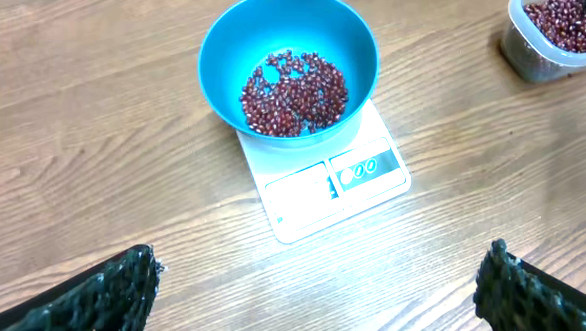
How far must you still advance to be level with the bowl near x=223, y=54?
It's 0.278 m.
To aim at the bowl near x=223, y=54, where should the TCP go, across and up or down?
Adjust 0.102 m to the left and 0.002 m up.
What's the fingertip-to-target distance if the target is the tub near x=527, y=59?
roughly 0.408 m
